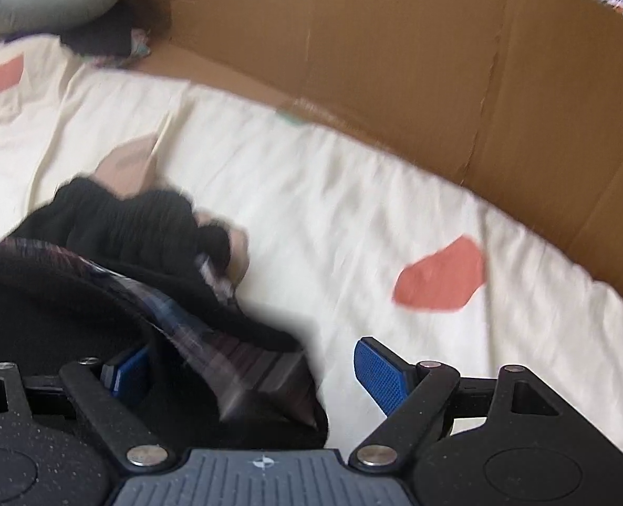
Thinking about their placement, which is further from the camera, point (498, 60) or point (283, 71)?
point (283, 71)

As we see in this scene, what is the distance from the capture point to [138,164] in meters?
0.32

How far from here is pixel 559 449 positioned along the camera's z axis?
5.5cm

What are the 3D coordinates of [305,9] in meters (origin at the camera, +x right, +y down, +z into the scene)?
(0.001, -0.264, 0.366)

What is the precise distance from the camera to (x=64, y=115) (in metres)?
0.36

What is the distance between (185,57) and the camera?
0.53 m

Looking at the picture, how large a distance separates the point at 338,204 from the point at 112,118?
262 mm

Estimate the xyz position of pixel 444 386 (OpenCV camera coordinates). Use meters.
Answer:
(0.031, 0.031, 0.083)

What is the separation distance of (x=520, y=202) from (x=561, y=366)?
152mm

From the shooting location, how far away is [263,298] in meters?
0.25

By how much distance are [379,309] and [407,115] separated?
0.21m

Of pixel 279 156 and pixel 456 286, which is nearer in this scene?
pixel 456 286

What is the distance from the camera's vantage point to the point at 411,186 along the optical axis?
331 mm

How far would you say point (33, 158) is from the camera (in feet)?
1.05

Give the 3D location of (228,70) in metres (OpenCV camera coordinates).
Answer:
(-0.111, -0.257, 0.497)

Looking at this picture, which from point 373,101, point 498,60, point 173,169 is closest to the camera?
point 498,60

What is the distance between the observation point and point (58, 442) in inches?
1.99

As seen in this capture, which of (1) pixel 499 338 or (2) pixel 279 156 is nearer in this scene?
(1) pixel 499 338

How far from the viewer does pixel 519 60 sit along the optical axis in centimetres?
23.9

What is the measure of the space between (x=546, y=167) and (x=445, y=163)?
0.11 meters

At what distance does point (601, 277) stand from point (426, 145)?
0.697 ft

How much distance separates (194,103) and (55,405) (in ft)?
1.25

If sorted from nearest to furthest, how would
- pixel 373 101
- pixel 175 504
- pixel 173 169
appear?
pixel 175 504 < pixel 173 169 < pixel 373 101
